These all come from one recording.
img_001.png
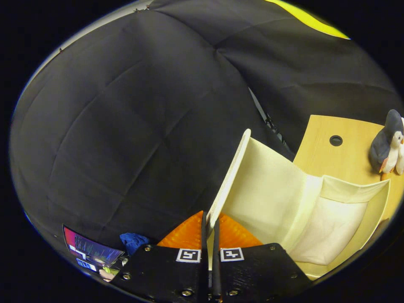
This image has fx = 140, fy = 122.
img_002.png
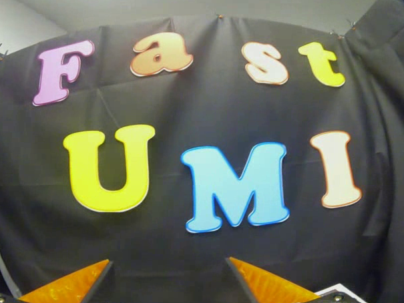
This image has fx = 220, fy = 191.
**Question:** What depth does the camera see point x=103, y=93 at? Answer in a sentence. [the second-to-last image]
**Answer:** From the lens, point x=103, y=93 is about 41.1 cm away.

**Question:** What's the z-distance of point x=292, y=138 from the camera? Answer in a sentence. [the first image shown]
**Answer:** Seen from the camera, point x=292, y=138 lies at a depth of 79.9 cm.

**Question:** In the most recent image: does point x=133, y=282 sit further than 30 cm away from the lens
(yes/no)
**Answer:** yes

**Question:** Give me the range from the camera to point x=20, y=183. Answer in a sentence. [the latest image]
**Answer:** The distance from the camera to point x=20, y=183 is 65.7 cm.

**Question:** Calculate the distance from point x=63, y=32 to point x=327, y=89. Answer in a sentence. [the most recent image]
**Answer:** The distance separating point x=63, y=32 and point x=327, y=89 is roughly 256.5 cm.

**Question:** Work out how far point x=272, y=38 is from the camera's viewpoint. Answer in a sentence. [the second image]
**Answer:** Point x=272, y=38 has a depth from the camera of 88.4 cm.

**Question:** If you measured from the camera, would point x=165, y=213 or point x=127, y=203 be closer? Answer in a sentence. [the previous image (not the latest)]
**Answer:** Of point x=165, y=213 and point x=127, y=203, the one in front from the camera's view is point x=127, y=203.

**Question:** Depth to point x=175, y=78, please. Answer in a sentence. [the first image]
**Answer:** The camera sees point x=175, y=78 at a depth of 53.6 cm.

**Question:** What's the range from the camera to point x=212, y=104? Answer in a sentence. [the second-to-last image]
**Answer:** The picture puts point x=212, y=104 at a depth of 64.4 cm.

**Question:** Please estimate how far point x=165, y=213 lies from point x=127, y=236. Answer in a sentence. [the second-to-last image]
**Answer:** The direct distance between point x=165, y=213 and point x=127, y=236 works out to 30.4 cm.

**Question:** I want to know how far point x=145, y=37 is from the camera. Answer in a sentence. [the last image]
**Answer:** Point x=145, y=37 is at a depth of 86.3 cm.

